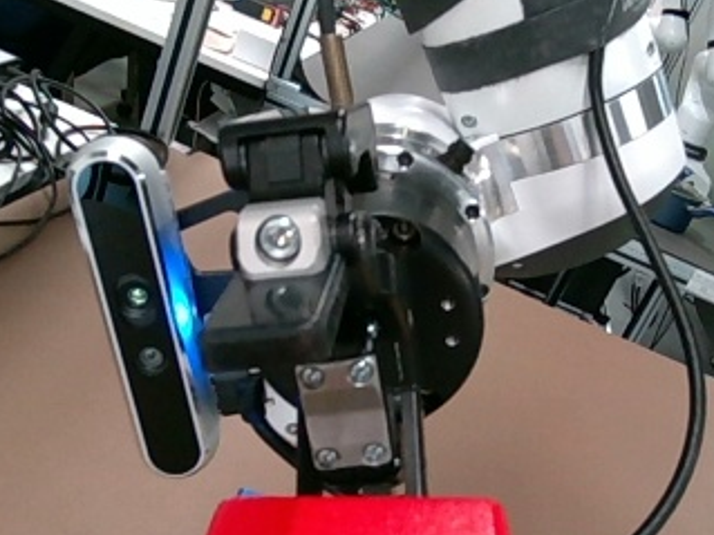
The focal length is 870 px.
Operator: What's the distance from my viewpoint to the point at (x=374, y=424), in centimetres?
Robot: 23.3 cm
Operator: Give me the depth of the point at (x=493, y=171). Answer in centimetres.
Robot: 38.6 cm
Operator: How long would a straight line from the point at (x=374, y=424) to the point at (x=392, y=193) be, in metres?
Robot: 0.075 m
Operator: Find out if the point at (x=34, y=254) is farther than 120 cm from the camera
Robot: no
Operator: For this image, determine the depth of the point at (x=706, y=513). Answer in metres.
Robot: 0.898 m
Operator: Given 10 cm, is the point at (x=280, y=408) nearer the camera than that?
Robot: no
